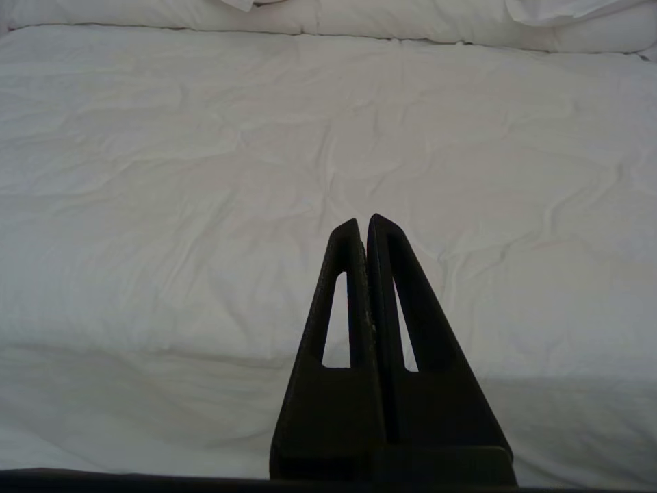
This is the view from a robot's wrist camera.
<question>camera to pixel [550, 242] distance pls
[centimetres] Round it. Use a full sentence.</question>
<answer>Pixel [550, 242] lies at roughly 55 cm from the camera.</answer>
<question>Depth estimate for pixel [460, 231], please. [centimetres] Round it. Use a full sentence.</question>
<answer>From the lens, pixel [460, 231] is about 55 cm away.</answer>
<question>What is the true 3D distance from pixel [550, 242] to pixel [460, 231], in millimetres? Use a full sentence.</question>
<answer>A string stretched from pixel [550, 242] to pixel [460, 231] would measure 112 mm.</answer>
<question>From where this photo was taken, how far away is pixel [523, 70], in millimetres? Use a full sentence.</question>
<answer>Pixel [523, 70] has a depth from the camera of 1028 mm.</answer>
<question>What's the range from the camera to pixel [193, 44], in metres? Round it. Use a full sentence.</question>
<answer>Along the camera's viewing axis, pixel [193, 44] is 1.02 m out.</answer>
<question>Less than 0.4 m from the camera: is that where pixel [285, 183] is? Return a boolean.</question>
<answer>False</answer>
